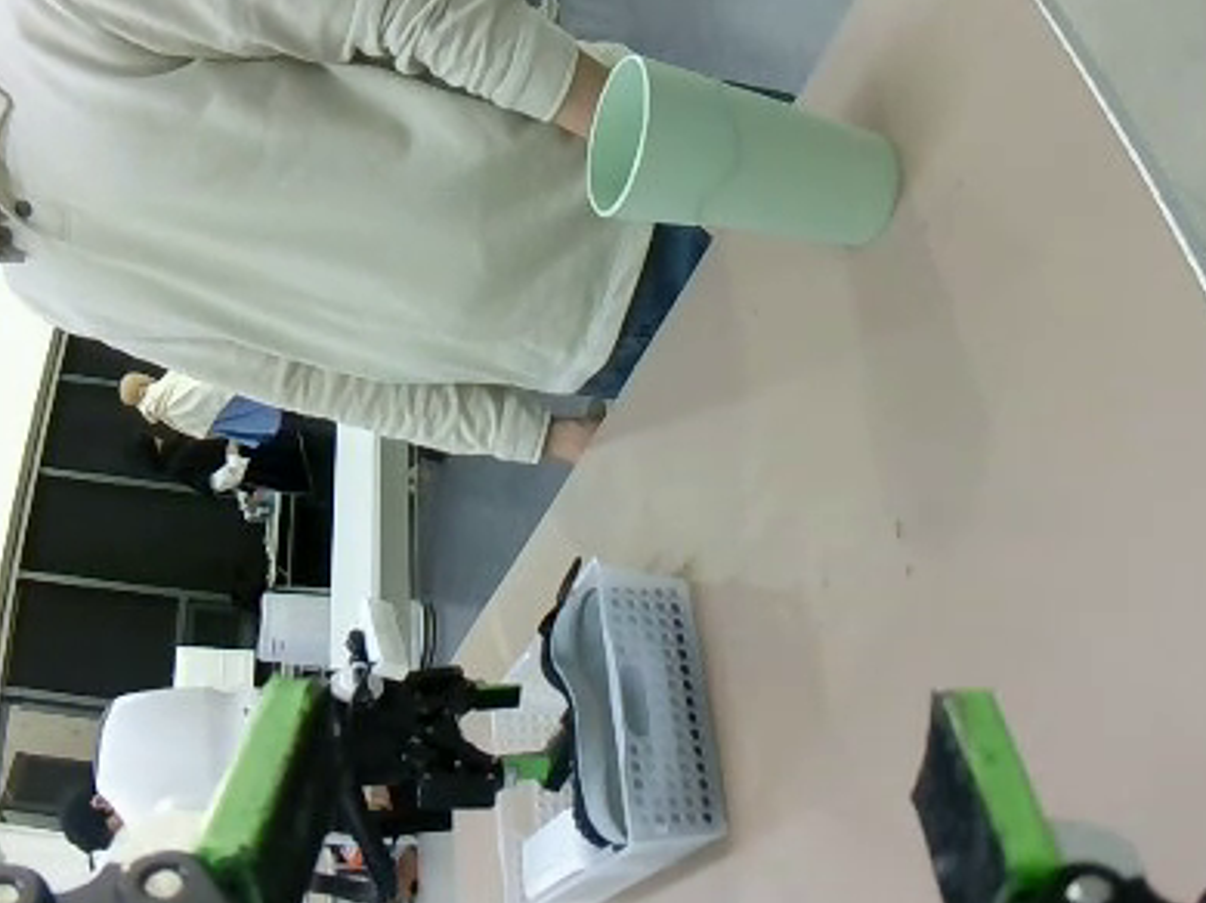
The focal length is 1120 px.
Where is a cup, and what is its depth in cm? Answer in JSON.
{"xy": [746, 168], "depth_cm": 56.2}
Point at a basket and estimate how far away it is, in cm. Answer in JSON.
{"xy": [660, 746], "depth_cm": 70.0}
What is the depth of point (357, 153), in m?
0.880
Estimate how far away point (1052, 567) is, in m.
0.448
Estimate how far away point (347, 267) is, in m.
0.922
